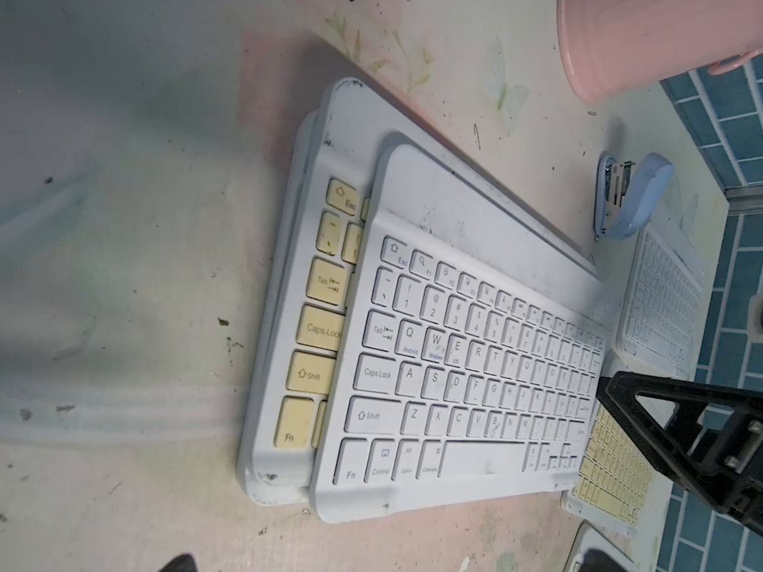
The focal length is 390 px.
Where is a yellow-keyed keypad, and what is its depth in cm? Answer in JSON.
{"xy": [295, 418], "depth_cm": 14.6}
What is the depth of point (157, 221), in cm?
12.8
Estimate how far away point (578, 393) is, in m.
0.290
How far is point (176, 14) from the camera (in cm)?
12.1
